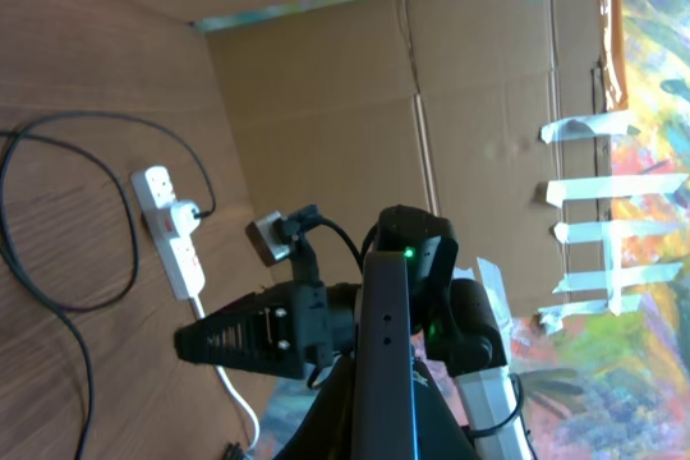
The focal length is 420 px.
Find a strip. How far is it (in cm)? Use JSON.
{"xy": [612, 185], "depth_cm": 97.6}
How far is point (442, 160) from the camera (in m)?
0.964
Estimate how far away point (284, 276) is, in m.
1.070
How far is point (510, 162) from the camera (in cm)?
96.2
